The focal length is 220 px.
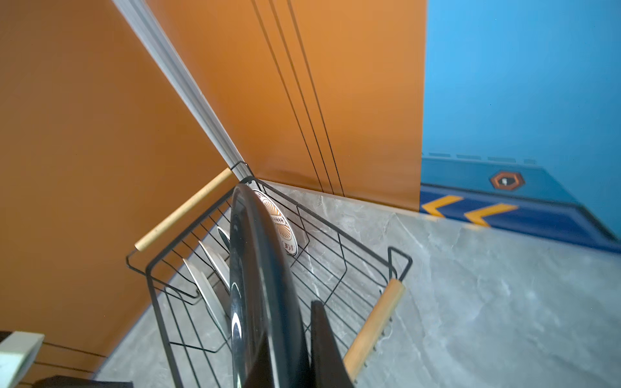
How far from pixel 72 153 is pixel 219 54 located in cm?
38.5

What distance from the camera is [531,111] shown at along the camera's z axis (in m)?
0.30

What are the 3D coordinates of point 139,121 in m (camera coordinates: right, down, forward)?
(-0.429, -0.163, 0.573)

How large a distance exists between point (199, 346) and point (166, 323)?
0.13m

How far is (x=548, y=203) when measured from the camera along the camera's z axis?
373 millimetres

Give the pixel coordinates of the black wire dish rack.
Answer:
[322, 255]

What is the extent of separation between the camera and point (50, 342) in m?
0.50

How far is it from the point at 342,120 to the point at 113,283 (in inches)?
27.79

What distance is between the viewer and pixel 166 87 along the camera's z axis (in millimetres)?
612

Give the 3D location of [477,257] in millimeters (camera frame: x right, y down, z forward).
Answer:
(334, 124, 417)

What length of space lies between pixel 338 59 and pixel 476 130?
0.25 meters

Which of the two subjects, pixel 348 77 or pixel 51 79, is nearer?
pixel 348 77

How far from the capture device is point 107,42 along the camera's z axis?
500mm

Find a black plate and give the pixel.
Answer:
(259, 285)

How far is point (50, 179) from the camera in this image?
0.46 meters

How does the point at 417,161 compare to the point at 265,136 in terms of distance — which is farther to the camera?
the point at 265,136

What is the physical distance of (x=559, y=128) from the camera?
298 mm

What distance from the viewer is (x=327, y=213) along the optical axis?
0.61 m

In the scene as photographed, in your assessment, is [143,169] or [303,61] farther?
[143,169]
